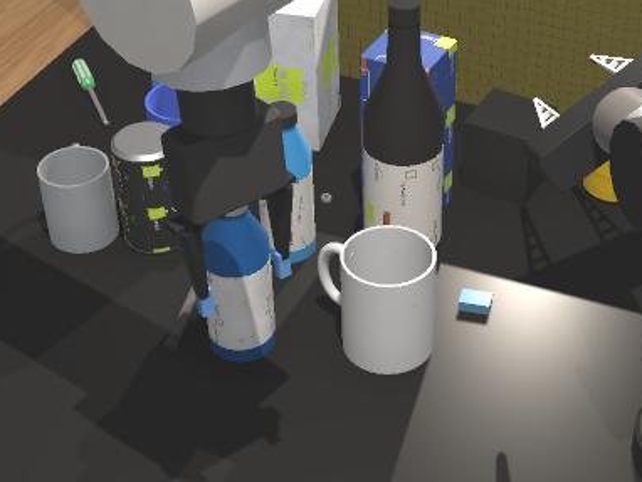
distance from camera to the bottle at (x=239, y=286)? A rough figure will do.
Answer: The depth is 119 cm.
What's the length of the vector from the point at (x=473, y=116) to the can at (x=143, y=187)? A rough figure will do.
Answer: Looks like 35 cm.
Can you tell how far the can at (x=143, y=187) is from the camera? A rough figure will do.
Answer: Depth: 132 cm.
Is it the point at (x=79, y=89) or the block at (x=474, y=301) that's closer to the camera?
Answer: Closer: the block at (x=474, y=301)
Is the point at (x=523, y=110) or is the point at (x=631, y=380) the farther one from the camera?
Answer: The point at (x=523, y=110) sits farther back.
Need the closer of the point at (x=308, y=76) and the point at (x=627, y=74) to the camera.
Answer: Closer: the point at (x=627, y=74)
How far from the camera would you say the point at (x=308, y=103) is? A rough figure will do.
Answer: Its depth is about 147 cm.
Is it more than 100 cm from the camera to the point at (x=473, y=116)? Return a boolean.
Answer: True
